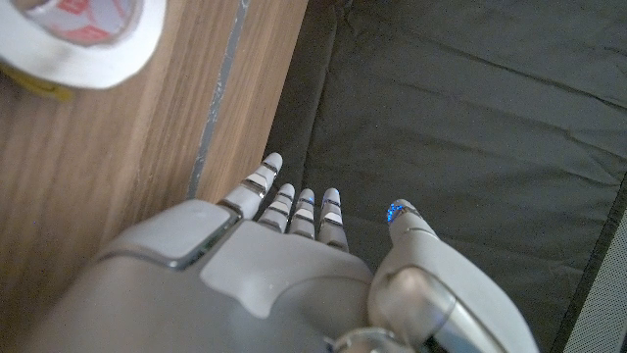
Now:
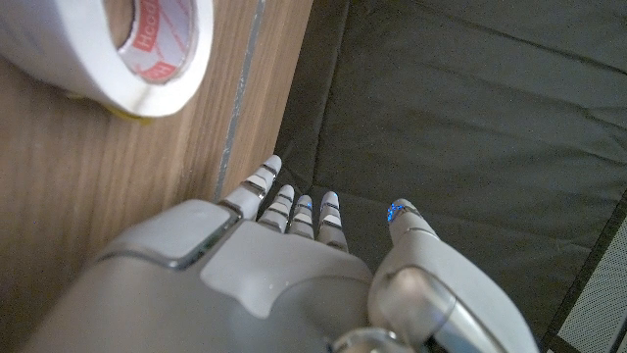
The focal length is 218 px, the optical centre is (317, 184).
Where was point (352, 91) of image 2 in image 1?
[340, 109]
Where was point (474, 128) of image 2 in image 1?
[461, 148]
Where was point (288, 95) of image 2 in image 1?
[276, 111]
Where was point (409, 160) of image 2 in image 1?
[398, 178]
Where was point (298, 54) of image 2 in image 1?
[286, 71]
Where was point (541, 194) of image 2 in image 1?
[530, 214]
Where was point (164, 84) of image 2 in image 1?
[89, 48]
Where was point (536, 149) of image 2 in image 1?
[522, 169]
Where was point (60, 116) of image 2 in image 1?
out of view
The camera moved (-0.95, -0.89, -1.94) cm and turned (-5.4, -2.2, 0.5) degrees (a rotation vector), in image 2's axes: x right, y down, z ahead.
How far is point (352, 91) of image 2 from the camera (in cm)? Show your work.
In image 1: (340, 109)
Lens distortion: small, but non-square pixels can throw off triangulation
Estimated depth ≈ 46.9 cm
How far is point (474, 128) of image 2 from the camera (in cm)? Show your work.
In image 1: (461, 148)
Lens distortion: small
With the camera's turn undone = (461, 148) rotated by (5.4, 2.2, -0.5) degrees = (476, 124)
Shift in y = 124 - 128 = -4 px, too small to triangulate
Estimated depth ≈ 48.6 cm
